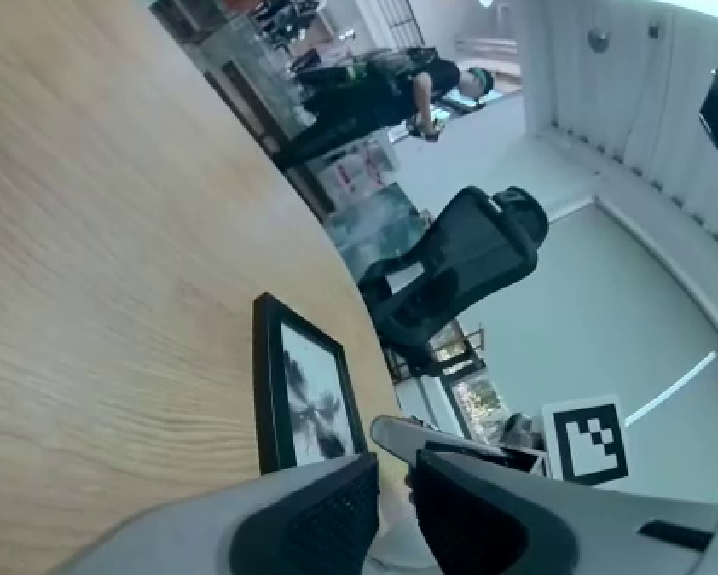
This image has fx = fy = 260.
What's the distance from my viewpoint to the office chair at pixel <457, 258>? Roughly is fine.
1.0 m.
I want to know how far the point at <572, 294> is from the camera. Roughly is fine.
1.7 m.
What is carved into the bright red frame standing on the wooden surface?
The frame is black, not red.
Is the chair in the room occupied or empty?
The chair is empty.
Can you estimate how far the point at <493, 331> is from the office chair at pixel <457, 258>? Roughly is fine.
1.3 m.
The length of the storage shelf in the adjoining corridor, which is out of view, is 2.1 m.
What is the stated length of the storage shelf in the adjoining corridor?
2.1 m
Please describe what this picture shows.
The picture is a tilted view past a gripper's dark fingertips over a wooden surface with a black-framed picture, with a mesh-backed chair, a person and a black-and-white square marker beyond it.
